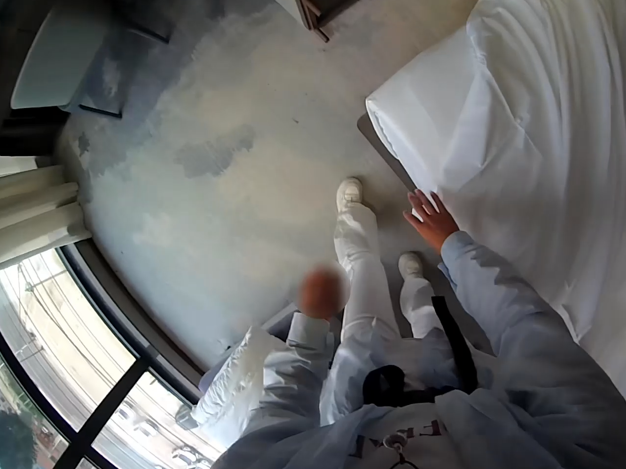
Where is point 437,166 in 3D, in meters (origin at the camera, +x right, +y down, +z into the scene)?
(0.281, -0.153, 0.627)

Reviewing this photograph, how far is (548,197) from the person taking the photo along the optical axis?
565mm

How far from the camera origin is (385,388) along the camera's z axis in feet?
1.425

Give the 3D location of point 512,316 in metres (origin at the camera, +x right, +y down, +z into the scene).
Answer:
(0.243, 0.110, 0.306)

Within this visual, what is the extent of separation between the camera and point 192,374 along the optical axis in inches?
59.20

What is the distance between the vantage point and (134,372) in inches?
55.07

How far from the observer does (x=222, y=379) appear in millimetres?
862

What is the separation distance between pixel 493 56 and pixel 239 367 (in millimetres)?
1102

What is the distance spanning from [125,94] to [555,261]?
189.4cm

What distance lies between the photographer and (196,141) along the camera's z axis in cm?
128.8

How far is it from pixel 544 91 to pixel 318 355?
2.506 feet

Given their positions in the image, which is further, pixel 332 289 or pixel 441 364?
pixel 332 289

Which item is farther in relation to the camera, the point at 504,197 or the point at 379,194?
the point at 379,194

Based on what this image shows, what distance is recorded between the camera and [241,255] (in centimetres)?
141.6

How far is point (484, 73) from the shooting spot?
48.7 centimetres

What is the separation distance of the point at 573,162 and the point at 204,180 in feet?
4.662

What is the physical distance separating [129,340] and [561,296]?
77.41 inches

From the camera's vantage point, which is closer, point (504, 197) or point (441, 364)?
point (441, 364)

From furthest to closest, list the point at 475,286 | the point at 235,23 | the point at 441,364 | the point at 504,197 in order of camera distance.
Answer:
the point at 235,23, the point at 504,197, the point at 441,364, the point at 475,286

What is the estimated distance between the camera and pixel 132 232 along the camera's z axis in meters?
1.437

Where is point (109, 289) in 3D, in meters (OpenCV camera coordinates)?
(-1.212, 0.345, 1.451)

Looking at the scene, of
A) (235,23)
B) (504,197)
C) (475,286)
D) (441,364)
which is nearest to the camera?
(475,286)

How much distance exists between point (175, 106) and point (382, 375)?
1.371m
